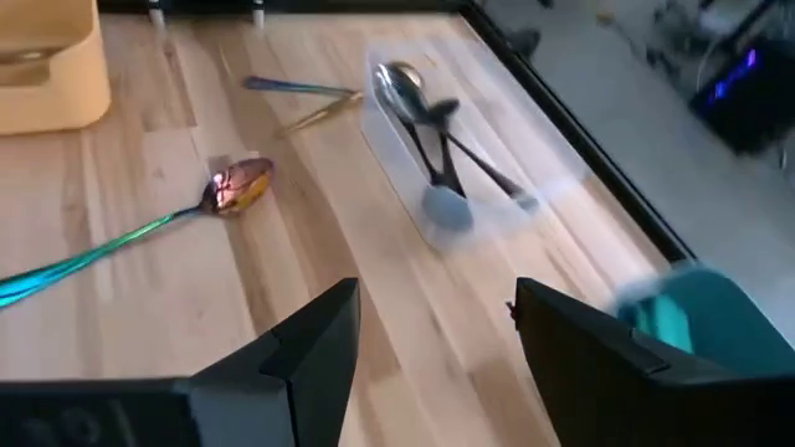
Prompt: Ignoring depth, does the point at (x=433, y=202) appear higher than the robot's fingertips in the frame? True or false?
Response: True.

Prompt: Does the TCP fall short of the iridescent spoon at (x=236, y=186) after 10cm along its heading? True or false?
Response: True

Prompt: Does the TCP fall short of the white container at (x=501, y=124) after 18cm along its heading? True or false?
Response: True

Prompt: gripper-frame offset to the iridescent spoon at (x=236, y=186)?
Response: The gripper should go 14cm left, 3cm down and 21cm forward.

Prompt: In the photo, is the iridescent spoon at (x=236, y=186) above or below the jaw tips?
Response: In the photo, the iridescent spoon at (x=236, y=186) is above the jaw tips.

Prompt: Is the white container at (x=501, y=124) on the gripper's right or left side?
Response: The white container at (x=501, y=124)? right.

